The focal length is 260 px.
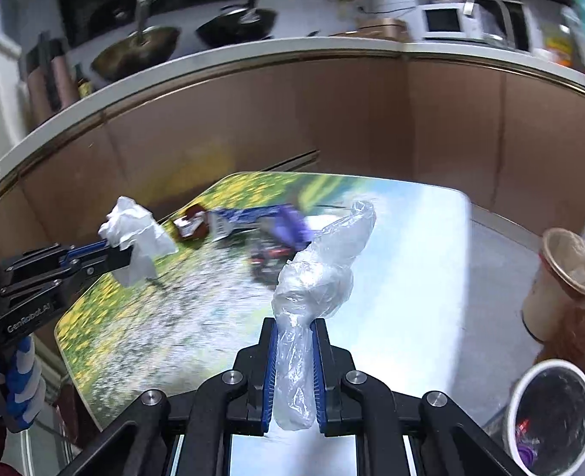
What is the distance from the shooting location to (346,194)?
18.39 inches

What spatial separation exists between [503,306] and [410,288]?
0.71 metres

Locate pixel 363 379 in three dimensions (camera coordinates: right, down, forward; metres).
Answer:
(0.022, 0.044, 0.072)

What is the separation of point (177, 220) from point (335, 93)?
26.09 inches

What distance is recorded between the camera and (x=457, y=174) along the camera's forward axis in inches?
39.74

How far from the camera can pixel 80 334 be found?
0.30 meters

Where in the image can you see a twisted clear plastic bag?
(318, 276)

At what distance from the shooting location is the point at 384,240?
1.122 feet

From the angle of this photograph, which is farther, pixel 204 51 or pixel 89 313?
pixel 204 51

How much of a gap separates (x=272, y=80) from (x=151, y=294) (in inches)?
24.75

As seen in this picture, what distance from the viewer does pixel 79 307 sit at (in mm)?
357

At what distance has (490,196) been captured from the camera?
0.90 m

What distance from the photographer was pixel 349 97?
826 millimetres

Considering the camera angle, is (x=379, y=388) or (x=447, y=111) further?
(x=447, y=111)

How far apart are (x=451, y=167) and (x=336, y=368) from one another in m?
1.23

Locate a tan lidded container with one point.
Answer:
(562, 285)

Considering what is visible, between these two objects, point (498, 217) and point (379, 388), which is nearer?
point (379, 388)

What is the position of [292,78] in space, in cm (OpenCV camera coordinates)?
(-0.1, -47.1, 67.8)

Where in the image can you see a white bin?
(554, 421)

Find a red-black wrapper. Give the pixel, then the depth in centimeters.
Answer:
[271, 257], 33.0 centimeters

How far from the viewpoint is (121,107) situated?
0.46 m

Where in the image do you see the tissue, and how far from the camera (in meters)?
(135, 235), 0.151 meters
